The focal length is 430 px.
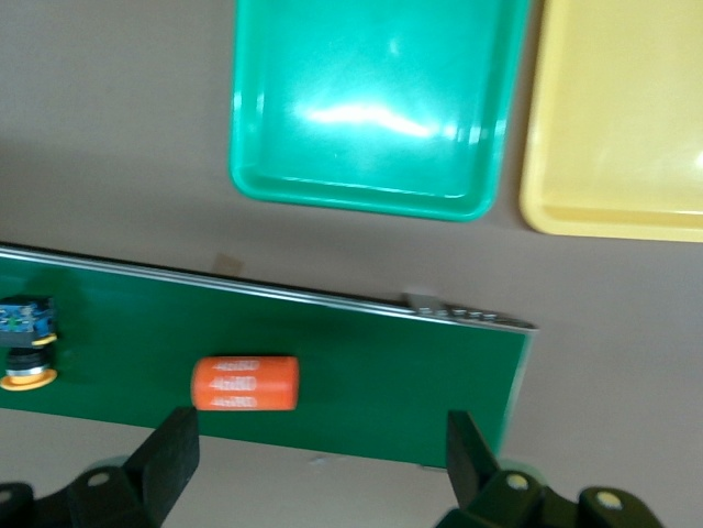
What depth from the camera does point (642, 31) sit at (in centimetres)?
39.2

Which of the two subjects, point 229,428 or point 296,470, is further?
point 296,470

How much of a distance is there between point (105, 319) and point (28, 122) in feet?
0.683

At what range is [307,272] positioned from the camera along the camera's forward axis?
442 millimetres

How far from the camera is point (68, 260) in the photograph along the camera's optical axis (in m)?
0.374

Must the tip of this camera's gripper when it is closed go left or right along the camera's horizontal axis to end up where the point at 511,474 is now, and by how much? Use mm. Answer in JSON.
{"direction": "right", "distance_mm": 51}

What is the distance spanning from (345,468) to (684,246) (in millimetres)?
441

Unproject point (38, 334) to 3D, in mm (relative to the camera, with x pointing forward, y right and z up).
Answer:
(356, -266, -58)

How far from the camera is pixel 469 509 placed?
0.092 meters

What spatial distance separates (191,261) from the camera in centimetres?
43.8

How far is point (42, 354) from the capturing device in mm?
366

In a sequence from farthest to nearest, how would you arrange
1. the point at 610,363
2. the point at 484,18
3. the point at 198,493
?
1. the point at 198,493
2. the point at 610,363
3. the point at 484,18

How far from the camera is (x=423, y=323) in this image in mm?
385

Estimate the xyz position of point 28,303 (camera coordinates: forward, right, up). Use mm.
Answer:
(354, -275, -31)

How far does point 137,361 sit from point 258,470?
20.4 centimetres

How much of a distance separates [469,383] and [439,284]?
0.104 m

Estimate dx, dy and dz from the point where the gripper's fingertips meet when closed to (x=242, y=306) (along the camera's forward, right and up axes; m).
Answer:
(0.216, -0.089, 0.024)

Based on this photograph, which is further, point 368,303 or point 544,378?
point 544,378

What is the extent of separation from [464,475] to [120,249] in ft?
1.380

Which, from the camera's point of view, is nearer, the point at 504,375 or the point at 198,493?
the point at 504,375

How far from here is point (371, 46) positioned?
39.3 cm

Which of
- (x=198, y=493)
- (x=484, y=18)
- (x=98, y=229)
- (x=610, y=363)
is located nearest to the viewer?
(x=484, y=18)

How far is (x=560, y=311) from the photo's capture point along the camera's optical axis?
1.489 feet

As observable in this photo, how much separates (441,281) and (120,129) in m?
0.351

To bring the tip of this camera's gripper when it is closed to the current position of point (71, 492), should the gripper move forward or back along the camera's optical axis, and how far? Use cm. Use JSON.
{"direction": "back", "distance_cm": 6.3}

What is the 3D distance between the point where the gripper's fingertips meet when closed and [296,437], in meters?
0.267

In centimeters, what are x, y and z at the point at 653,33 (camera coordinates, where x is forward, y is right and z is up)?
(39.2, 27.8, 21.6)
